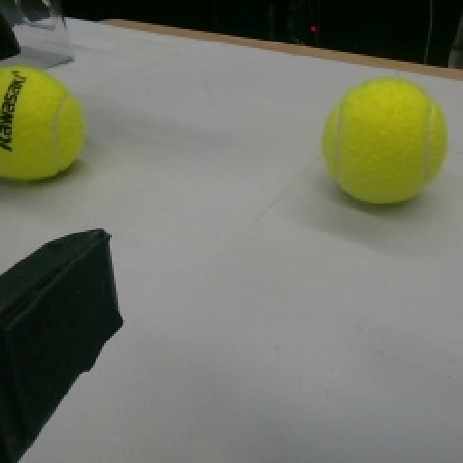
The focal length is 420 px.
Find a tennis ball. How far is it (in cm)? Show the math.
Pixel: (22, 120)
Opposite edges: (20, 64), (20, 180)
Span in pixels = 180 − 64 = 116 px
True span ≈ 6.4 cm
Distance = focal length × true span ÷ span in pixels = 420 × 6.4 ÷ 116 = 23.2 cm
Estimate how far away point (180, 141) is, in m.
0.30
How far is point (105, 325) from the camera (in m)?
0.08
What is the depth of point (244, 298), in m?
0.18
